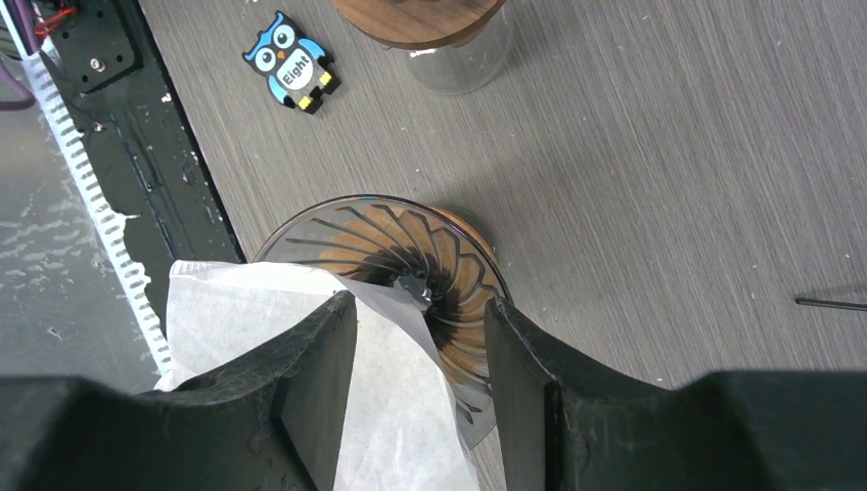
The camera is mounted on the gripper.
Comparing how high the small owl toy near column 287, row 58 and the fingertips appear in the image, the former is higher.
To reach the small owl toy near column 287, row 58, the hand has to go left.
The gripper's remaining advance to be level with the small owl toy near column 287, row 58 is 25 centimeters.
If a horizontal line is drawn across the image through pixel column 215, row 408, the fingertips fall above it.
